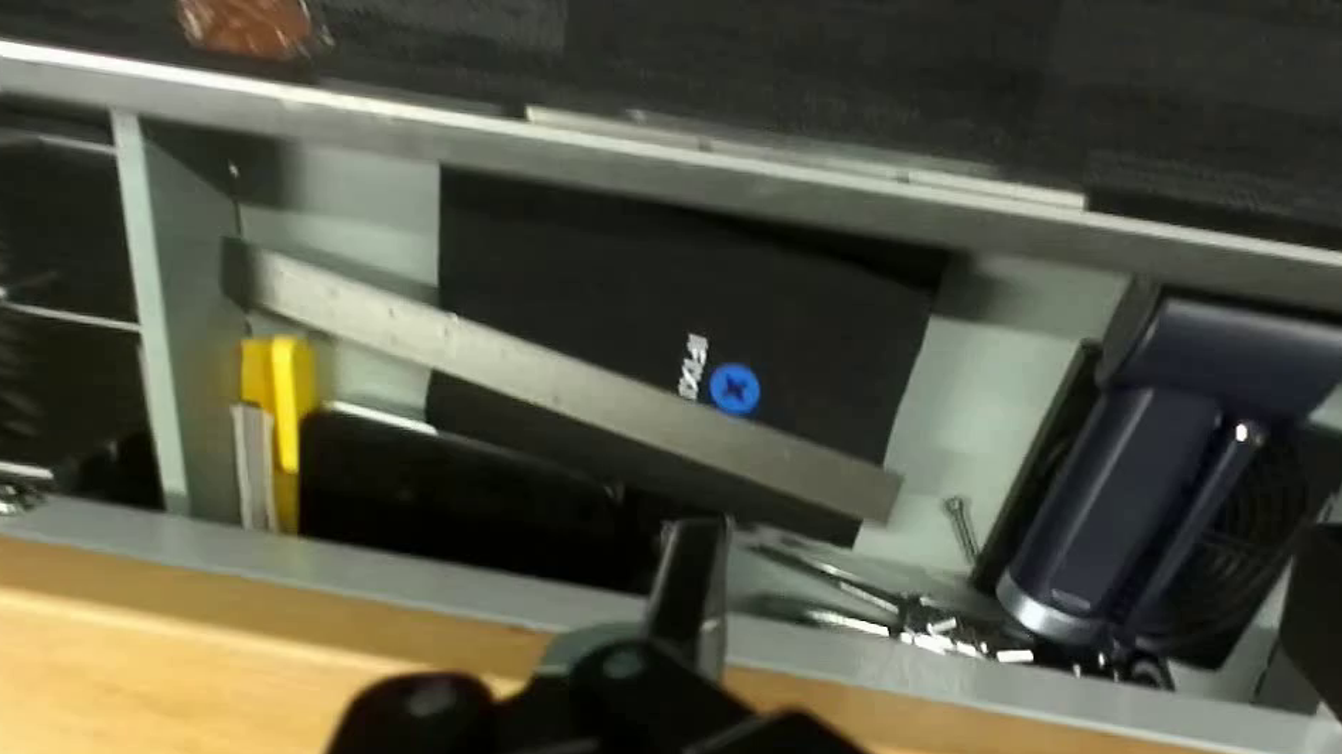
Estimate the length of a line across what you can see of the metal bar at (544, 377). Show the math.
Real size ≈ 30.9 cm
Endpoints: (233, 267), (894, 502)
Size in the image = √((894 - 233)² + (502 - 267)²) = 702 px
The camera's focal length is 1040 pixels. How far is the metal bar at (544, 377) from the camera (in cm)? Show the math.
Distance from the camera = focal length × real size / size in the image = 1040 × 30.9 / 702 = 45.8 cm
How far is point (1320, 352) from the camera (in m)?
0.41
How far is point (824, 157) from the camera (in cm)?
38.3
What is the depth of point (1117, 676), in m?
0.46
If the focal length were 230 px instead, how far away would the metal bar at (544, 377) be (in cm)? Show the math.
Distance from the camera = focal length × real size / size in the image = 230 × 30.9 / 702 = 10.1 cm
